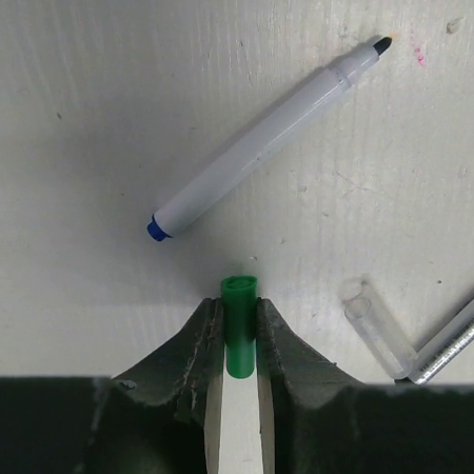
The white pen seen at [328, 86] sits 11cm from the camera.
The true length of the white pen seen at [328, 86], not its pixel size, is 9cm.
